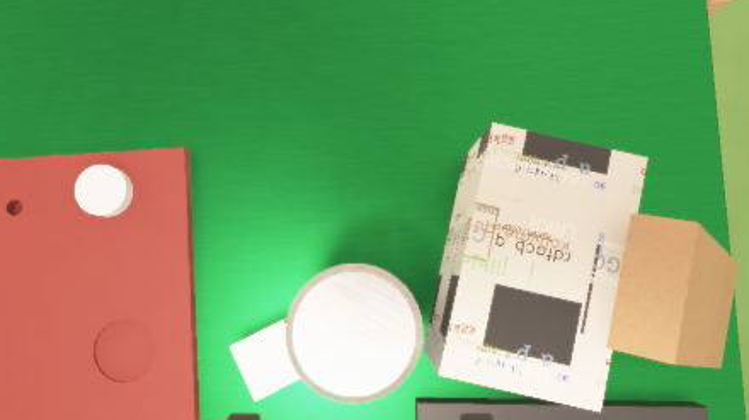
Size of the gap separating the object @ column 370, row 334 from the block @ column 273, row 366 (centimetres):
0.6
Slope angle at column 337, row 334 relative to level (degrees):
0
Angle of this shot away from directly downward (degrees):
5
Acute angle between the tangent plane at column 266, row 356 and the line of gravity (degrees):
90
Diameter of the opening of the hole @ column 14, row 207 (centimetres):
1.0
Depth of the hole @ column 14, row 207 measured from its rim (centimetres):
1.1
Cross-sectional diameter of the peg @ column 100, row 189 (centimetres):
3.1
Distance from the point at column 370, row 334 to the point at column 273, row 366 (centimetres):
10.7
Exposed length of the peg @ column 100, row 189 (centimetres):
1.4
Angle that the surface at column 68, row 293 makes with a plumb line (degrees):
90
